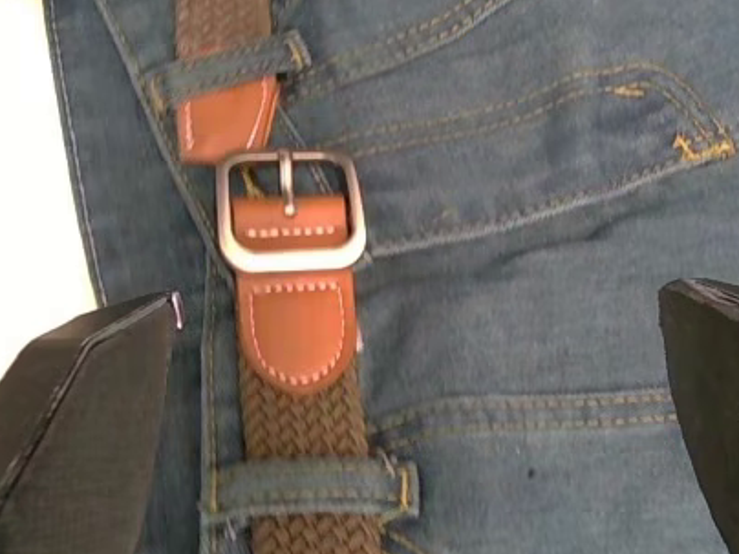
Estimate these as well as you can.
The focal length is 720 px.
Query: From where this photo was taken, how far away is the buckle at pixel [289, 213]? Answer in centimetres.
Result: Approx. 20 cm
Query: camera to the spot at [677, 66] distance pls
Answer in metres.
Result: Approx. 0.24 m
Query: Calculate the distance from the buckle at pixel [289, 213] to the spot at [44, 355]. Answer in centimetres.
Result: Approx. 12 cm
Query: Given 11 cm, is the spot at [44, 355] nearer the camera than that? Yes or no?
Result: Yes
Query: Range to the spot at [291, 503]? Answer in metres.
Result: Approx. 0.18 m
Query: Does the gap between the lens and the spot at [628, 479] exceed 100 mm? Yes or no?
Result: Yes
